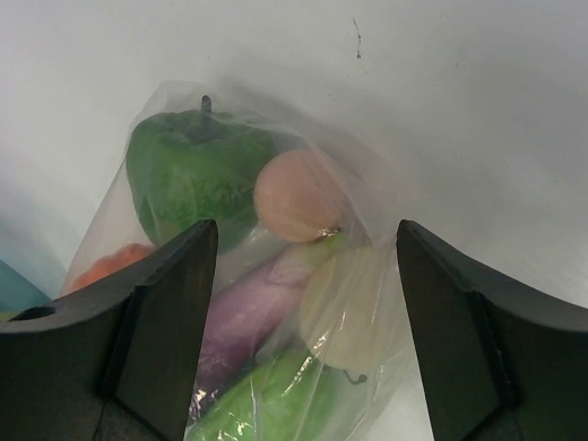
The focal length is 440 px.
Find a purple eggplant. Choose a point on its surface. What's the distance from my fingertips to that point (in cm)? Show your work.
Where the fingertips would meet: at (305, 232), depth ≈ 14.9 cm
Purple eggplant: at (250, 308), depth ≈ 23.5 cm
Forward = object depth - fingertip depth = 23.5 - 14.9 = 8.6 cm
Right of the fingertips ≈ -3.0 cm
Down from the fingertips ≈ 5.2 cm
Distance = √(forward² + right² + down²) = √(8.6² + (-3.0)² + 5.2²) = 10.5 cm
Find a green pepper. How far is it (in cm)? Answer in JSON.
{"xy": [282, 401], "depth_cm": 22.2}
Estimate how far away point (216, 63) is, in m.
0.305
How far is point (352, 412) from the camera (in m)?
0.240
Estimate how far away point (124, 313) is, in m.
0.079
